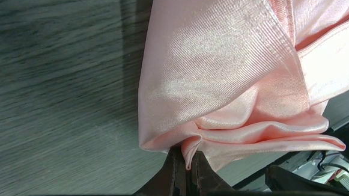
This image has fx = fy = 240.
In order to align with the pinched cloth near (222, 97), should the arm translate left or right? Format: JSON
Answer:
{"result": "right"}
